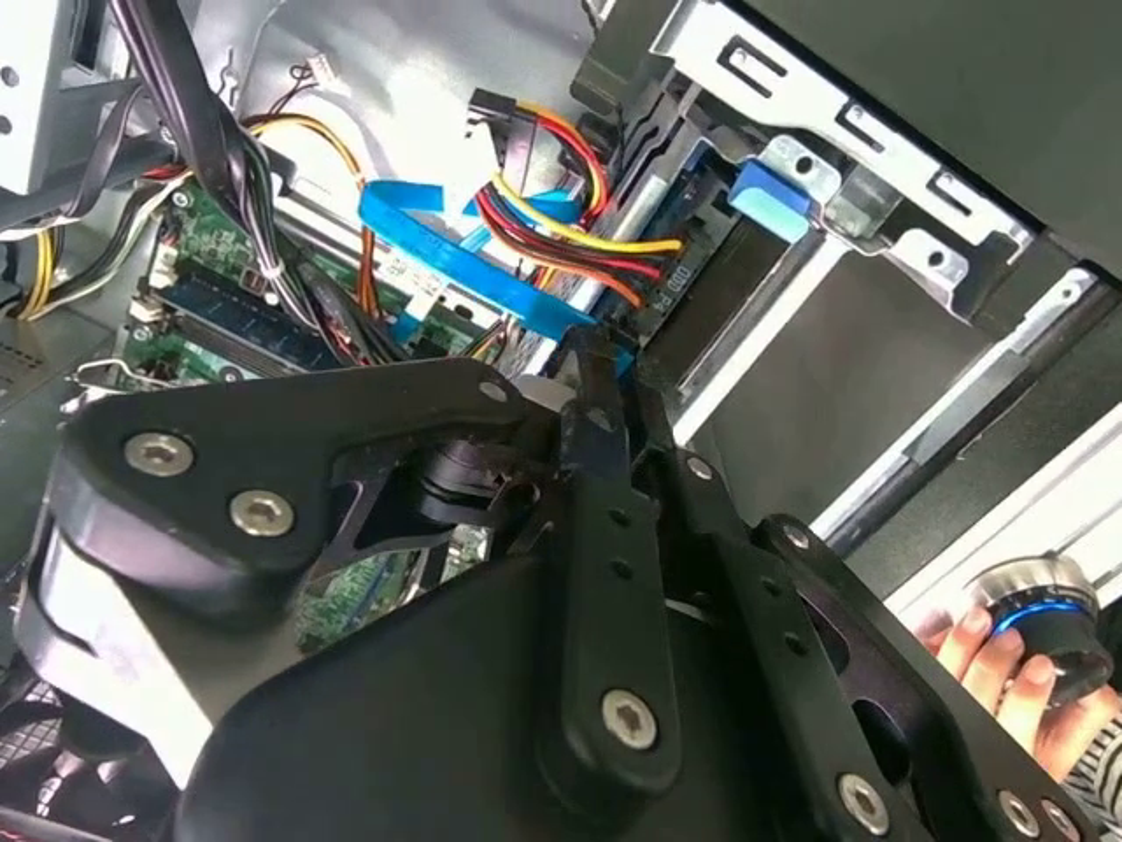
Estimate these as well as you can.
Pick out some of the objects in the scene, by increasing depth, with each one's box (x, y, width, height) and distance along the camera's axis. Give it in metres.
1. black cable bundle: [110, 0, 293, 365]; 0.201 m
2. black cable bundle: [63, 86, 79, 133]; 0.210 m
3. black cable bundle: [47, 188, 114, 115]; 0.284 m
4. green circuit board: [168, 182, 314, 174]; 0.297 m
5. green circuit board: [121, 328, 135, 58]; 0.327 m
6. green circuit board: [296, 553, 118, 101]; 0.409 m

